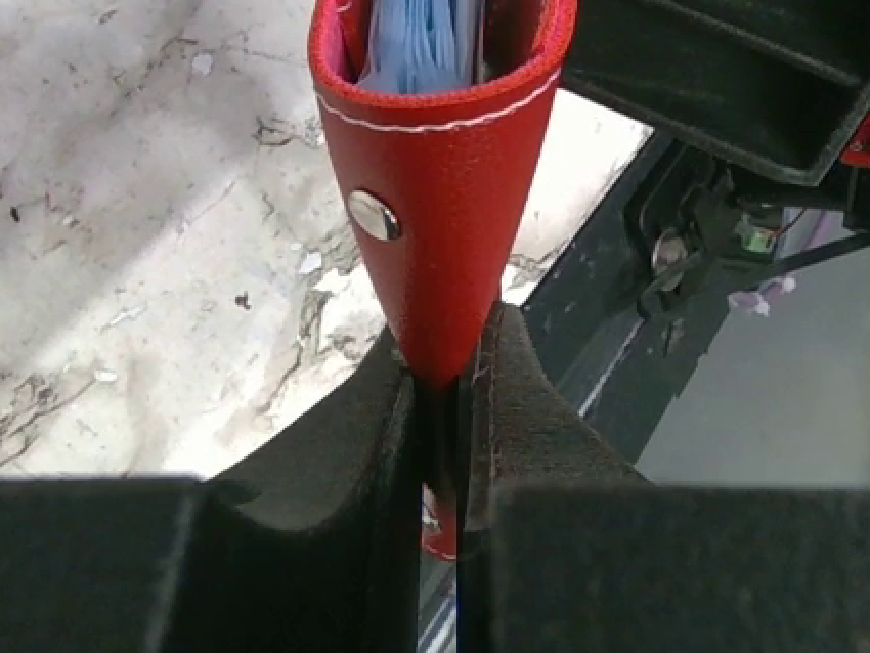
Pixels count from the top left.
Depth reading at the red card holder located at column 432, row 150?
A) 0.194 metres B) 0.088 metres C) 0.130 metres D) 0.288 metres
B
